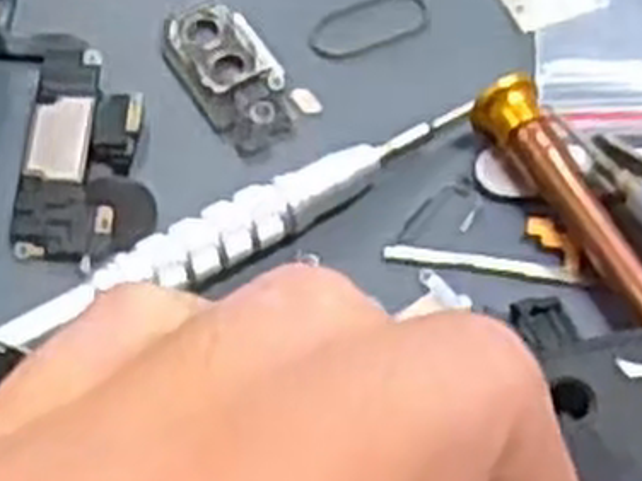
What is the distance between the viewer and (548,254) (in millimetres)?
239

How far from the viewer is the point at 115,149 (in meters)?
0.25

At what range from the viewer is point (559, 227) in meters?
0.24

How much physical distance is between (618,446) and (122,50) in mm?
119

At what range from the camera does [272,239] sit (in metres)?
0.23

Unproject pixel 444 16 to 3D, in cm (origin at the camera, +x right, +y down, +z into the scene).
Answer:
(2.4, -4.4, 26.7)

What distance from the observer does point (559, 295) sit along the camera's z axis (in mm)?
234

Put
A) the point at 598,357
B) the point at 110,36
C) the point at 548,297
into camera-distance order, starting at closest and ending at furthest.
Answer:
the point at 598,357
the point at 548,297
the point at 110,36

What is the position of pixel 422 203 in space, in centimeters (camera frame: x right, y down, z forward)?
(1.8, -0.7, 24.5)

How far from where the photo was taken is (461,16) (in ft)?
0.88

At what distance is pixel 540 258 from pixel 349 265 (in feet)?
0.11

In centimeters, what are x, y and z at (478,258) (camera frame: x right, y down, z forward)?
(2.7, 0.3, 23.9)

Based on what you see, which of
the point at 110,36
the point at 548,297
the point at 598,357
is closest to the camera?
the point at 598,357

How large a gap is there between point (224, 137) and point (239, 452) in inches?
4.54

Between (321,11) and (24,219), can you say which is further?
(321,11)

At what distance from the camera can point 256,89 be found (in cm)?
25.6

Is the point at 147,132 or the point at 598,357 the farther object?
the point at 147,132

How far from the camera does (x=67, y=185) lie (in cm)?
24.3

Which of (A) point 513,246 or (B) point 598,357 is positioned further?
(A) point 513,246

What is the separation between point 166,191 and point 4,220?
29mm

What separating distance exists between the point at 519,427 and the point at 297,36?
129mm

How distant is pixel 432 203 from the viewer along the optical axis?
0.804 feet

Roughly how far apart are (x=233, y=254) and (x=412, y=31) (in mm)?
64
